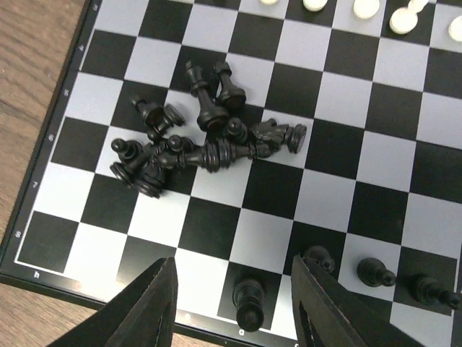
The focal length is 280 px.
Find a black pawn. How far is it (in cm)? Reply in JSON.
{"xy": [232, 97], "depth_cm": 16.3}
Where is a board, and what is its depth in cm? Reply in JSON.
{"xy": [371, 187], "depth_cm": 16.7}
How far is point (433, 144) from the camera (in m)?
0.169
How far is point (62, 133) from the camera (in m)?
0.182
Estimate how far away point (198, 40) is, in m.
0.187
